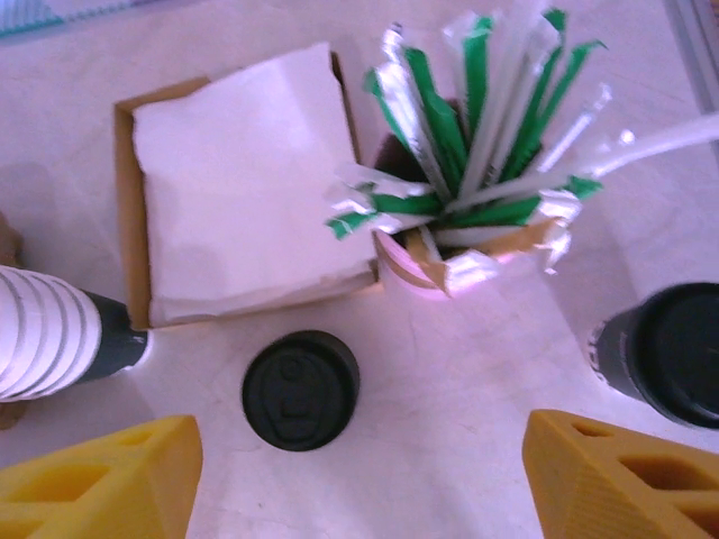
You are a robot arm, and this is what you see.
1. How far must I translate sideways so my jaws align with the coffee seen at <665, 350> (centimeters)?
17.9cm to the right
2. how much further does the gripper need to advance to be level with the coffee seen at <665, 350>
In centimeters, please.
roughly 14.1cm
